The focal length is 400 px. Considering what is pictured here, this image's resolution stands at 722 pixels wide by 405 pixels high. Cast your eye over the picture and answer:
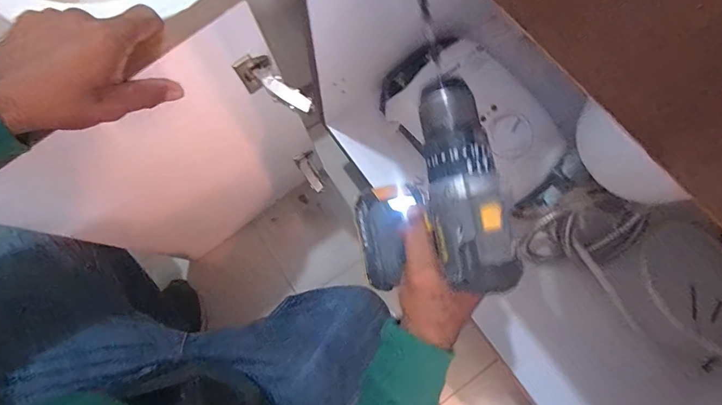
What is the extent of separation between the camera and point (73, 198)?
1.426 ft

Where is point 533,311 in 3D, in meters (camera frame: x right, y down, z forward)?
(0.254, 0.161, 0.619)

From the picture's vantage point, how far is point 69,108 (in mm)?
296

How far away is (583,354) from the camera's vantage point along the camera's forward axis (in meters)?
0.574

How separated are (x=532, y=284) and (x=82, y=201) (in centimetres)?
61.6

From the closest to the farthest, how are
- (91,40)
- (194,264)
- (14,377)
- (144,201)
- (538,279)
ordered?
(91,40) < (14,377) < (144,201) < (538,279) < (194,264)

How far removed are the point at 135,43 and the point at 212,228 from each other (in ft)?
1.469

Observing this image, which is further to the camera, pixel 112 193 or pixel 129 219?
pixel 129 219

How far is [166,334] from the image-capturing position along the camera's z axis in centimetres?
51.0

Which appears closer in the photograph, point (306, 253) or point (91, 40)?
point (91, 40)

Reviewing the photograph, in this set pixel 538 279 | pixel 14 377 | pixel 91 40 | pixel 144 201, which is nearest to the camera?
pixel 91 40

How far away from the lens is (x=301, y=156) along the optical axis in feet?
2.384

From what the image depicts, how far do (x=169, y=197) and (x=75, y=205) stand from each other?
0.129 meters

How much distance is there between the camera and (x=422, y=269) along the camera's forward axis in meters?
0.320

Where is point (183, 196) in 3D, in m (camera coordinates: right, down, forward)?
(-0.262, -0.009, 0.582)

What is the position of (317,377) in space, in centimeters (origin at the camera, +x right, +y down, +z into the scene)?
(-6.0, 23.6, 54.7)

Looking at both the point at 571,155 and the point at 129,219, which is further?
the point at 571,155

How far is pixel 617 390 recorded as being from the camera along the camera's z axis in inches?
21.16

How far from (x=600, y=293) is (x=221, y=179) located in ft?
1.859

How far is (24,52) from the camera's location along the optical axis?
273 millimetres

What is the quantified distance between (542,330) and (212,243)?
587 millimetres

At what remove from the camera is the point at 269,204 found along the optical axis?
0.833 metres

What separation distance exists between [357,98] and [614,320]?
1.582ft
